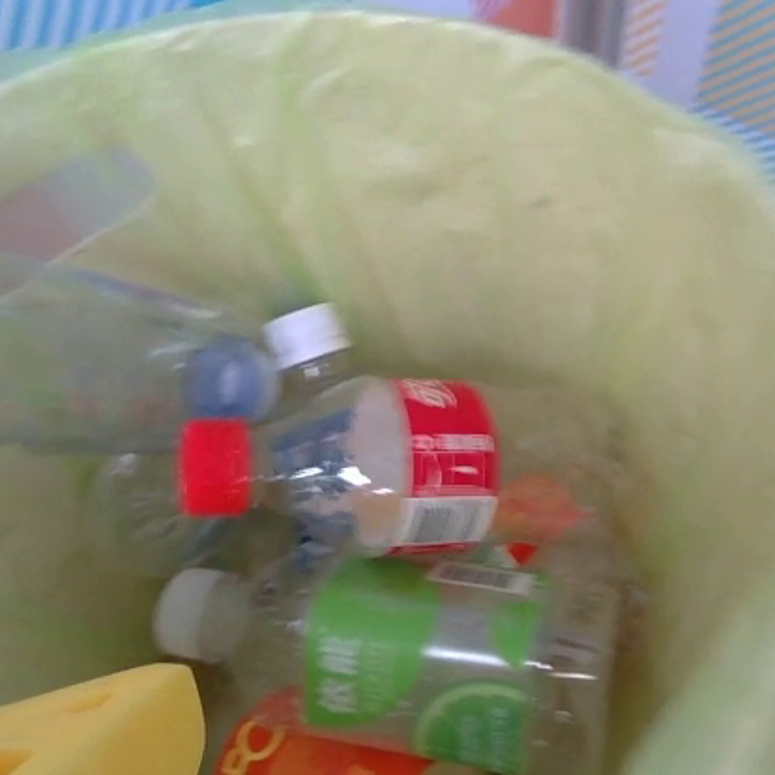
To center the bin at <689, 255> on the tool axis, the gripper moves 5.6 centimeters to the right and 2.5 centimeters up.
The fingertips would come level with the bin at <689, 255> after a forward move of 13.9 centimeters.
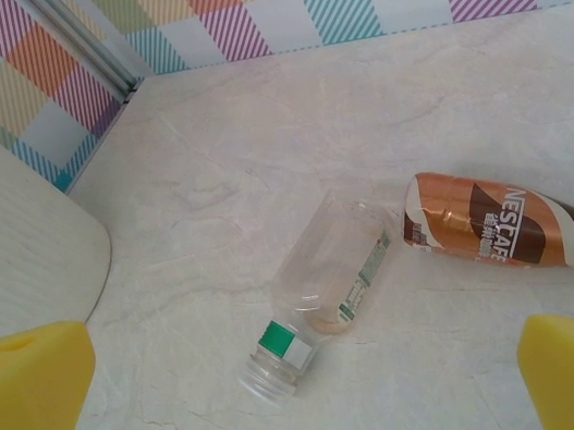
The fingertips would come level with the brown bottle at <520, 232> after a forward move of 15.9 centimeters.
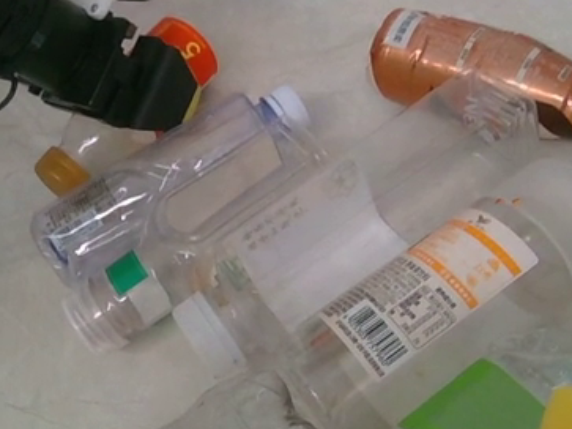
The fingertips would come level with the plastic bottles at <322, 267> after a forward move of 20.4 centimeters.
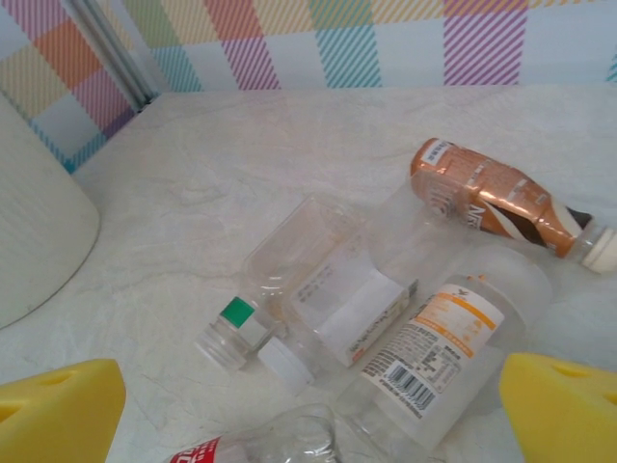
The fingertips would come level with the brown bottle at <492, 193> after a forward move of 20.5 centimeters.
